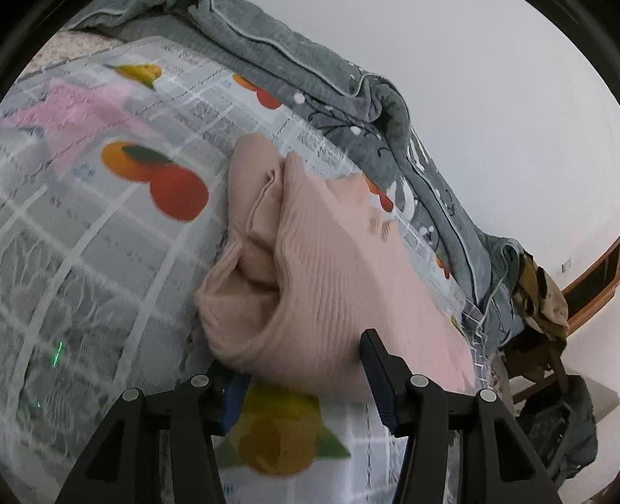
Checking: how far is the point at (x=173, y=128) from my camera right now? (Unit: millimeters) 165 mm
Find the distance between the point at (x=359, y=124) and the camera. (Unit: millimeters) 392 mm
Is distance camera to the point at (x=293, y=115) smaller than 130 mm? No
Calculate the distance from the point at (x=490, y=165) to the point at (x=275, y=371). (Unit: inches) 39.9 in
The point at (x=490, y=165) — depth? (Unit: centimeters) 70.9 cm
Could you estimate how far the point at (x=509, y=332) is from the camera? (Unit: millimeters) 592 mm
